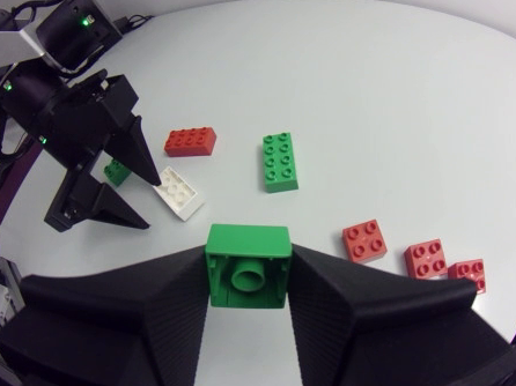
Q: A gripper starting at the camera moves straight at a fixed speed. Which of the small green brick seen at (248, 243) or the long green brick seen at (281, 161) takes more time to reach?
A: the long green brick
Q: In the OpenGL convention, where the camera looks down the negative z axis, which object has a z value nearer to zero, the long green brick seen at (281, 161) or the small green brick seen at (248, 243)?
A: the small green brick
